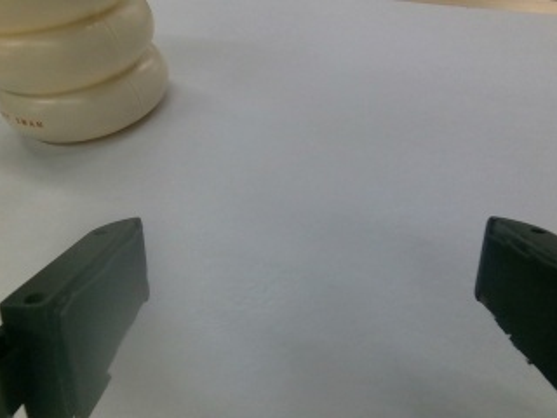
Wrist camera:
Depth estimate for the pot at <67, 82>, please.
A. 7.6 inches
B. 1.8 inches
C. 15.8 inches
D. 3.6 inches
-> A
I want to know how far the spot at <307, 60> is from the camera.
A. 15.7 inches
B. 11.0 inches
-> B
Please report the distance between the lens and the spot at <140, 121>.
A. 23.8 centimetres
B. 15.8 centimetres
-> A
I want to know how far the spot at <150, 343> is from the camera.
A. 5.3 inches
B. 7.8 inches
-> A
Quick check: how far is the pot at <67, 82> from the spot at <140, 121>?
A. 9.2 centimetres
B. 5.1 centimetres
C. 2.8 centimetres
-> B
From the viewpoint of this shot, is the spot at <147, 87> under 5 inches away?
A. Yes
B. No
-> B
